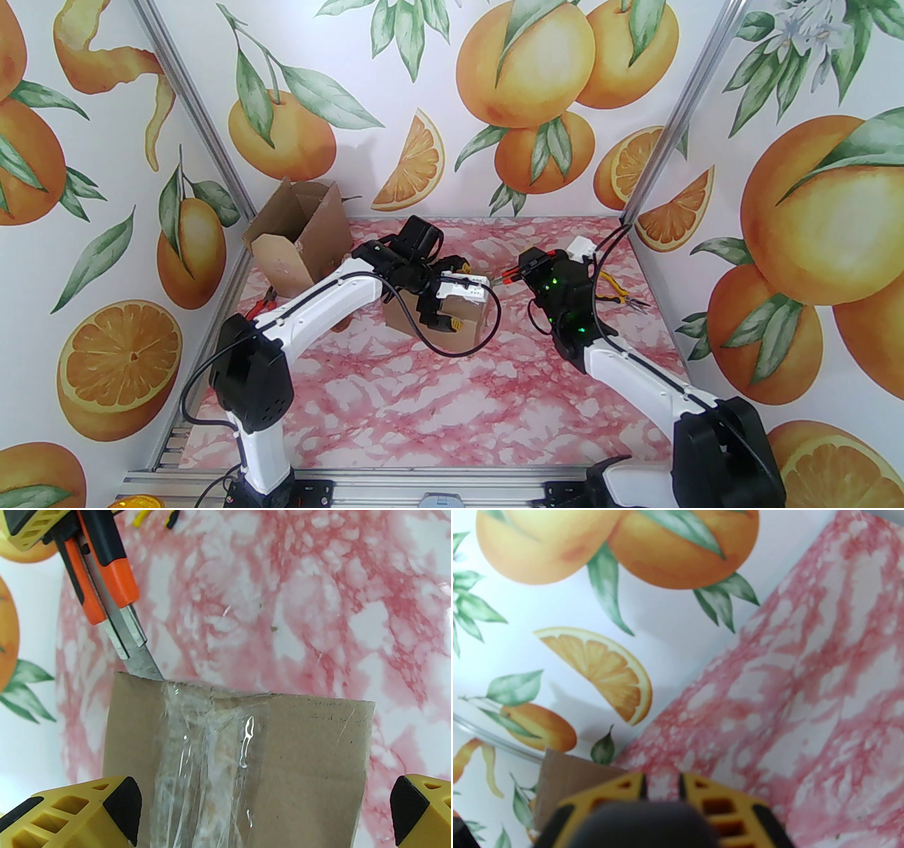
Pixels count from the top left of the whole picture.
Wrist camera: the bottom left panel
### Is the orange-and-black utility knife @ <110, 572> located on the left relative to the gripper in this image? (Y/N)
Y

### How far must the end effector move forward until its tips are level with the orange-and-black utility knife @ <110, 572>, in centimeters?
4.8 cm

